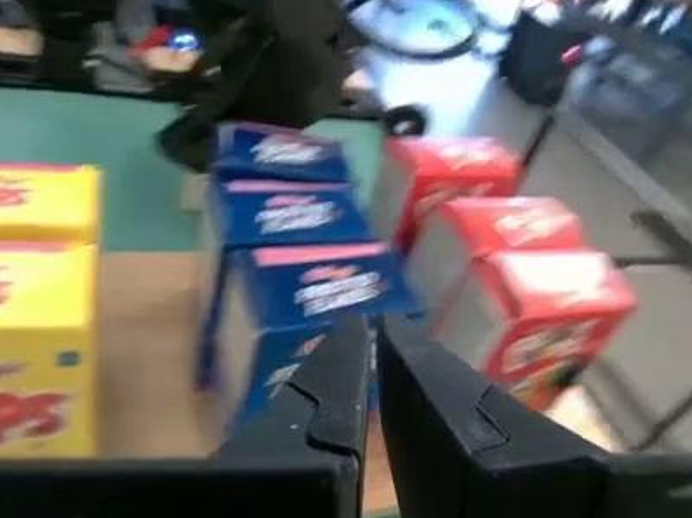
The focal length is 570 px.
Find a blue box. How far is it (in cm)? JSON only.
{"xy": [265, 152], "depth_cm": 28.0}
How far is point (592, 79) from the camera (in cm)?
342.7
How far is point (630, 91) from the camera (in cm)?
331.2
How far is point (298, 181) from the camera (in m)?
0.274
